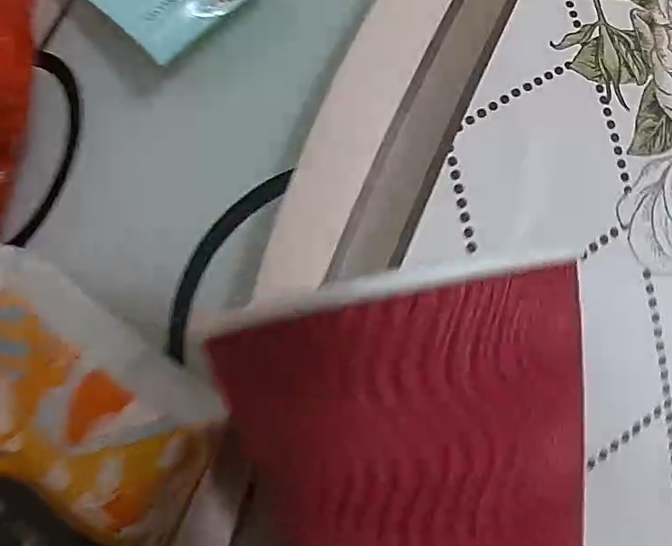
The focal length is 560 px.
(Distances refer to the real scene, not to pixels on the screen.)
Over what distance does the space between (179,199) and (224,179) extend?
0.051 ft

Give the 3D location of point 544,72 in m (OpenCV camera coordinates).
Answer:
(0.065, -0.070, 0.167)

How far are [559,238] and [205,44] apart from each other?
0.13 meters

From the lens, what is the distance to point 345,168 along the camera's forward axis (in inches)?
6.42

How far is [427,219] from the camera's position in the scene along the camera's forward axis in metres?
0.17

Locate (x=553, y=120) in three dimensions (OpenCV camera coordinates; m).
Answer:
(0.068, -0.052, 0.166)

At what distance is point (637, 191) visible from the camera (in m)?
0.16

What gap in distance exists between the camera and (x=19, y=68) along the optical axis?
0.583 feet

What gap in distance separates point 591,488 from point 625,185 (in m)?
0.10

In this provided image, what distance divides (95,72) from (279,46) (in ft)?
0.23

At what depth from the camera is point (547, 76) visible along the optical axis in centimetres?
16.7

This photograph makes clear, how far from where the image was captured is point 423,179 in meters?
0.16

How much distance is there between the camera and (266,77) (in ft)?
0.57

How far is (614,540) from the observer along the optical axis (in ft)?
0.48

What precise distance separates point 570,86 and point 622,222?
0.05m

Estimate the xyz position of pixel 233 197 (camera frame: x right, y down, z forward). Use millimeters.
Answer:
(-32, -24, 168)

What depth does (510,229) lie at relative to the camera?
0.16 meters

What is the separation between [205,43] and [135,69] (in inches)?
1.05
